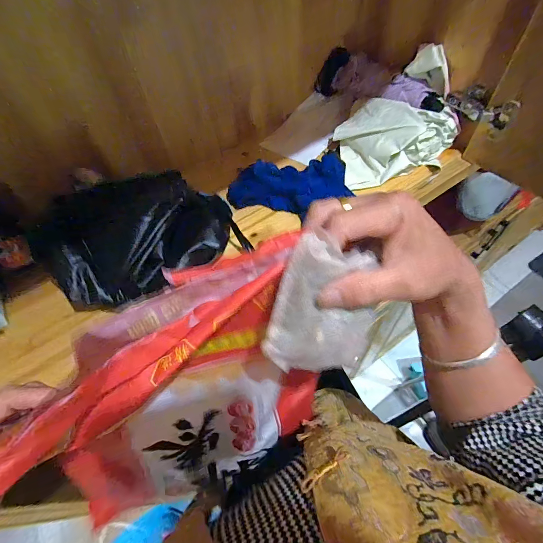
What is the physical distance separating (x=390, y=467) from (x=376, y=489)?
2.4 centimetres

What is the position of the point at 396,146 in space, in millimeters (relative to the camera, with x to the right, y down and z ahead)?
(204, -204, 509)

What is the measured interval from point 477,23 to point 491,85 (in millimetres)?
91

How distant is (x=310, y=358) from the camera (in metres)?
0.223

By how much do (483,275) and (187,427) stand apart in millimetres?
2452

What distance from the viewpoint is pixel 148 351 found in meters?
0.199

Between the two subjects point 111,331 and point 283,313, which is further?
point 283,313

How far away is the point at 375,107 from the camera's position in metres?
0.560

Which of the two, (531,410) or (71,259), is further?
(71,259)

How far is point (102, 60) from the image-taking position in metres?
0.434

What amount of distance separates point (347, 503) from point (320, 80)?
2.338 ft

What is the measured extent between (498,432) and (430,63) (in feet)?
1.788

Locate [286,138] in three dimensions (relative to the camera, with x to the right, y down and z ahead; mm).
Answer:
(31, -275, 647)

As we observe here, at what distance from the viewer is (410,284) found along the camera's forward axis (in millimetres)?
198

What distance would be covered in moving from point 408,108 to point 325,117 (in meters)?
0.169

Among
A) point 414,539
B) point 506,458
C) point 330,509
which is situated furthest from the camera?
point 506,458

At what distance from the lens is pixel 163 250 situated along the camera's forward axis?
0.408 m

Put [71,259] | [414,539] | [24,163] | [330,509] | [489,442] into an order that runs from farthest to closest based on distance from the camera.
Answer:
[24,163], [71,259], [489,442], [330,509], [414,539]

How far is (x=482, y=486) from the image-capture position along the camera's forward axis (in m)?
0.195

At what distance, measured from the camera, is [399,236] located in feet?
0.664

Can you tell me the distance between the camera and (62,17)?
0.391 metres

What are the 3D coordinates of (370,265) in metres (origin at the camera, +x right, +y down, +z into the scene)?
(0.067, -0.004, 0.212)
